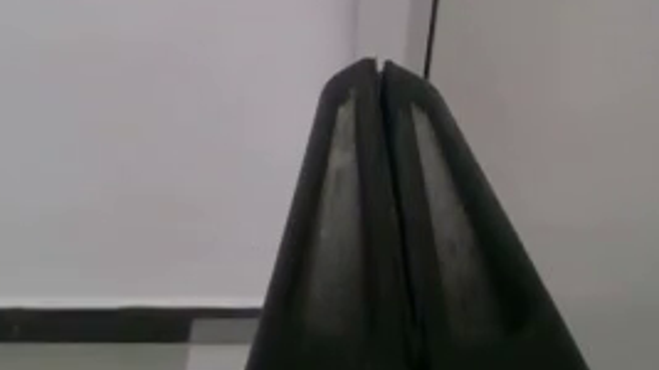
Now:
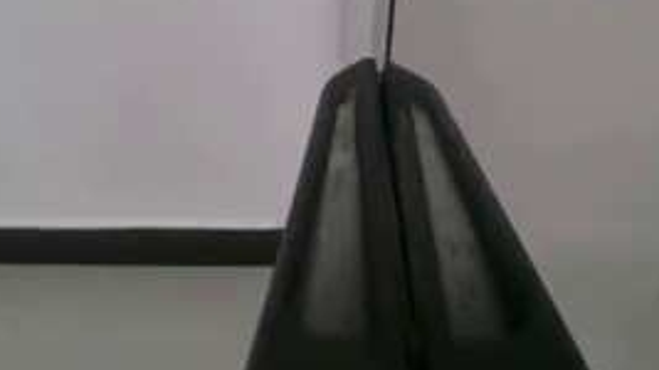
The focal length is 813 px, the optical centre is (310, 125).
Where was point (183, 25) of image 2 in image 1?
[177, 111]
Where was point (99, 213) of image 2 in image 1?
[89, 294]
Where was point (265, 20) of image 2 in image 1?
[266, 106]
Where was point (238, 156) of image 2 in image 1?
[237, 239]
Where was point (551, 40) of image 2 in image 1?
[597, 195]
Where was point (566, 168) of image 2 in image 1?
[607, 315]
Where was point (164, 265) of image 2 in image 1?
[158, 344]
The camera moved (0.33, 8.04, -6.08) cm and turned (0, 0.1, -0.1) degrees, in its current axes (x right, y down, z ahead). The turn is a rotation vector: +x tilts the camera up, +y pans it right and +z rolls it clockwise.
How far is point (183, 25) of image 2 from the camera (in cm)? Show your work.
In image 1: (177, 111)
Lens distortion: small
With the camera's turn undone = (177, 111) rotated by (0, -0.1, 0.1) degrees = (176, 111)
Disparity in y = 111 - 25 = 86 px
Pixels from centre = 111 - 125 = -14 px
Depth = (focal length · move down - pixels from centre · move ahead) / disparity = (813 · 8.04 - (-14) · (-6.08)) / 86 = (6536.52 - 85.12) / 86 = 6451.4 / 86 = 75.0 cm
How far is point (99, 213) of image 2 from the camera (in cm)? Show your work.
In image 1: (89, 294)
Lens distortion: small
With the camera's turn undone = (89, 294) rotated by (0, -0.1, 0.1) degrees = (87, 294)
Disparity in y = 294 - 213 = 81 px
Pixels from centre = 294 - 125 = 169 px
Depth = (focal length · move down - pixels from centre · move ahead) / disparity = (813 · 8.04 - 169 · (-6.08)) / 81 = (6536.52 - (-1027.52)) / 81 = 7564.04 / 81 = 93.4 cm
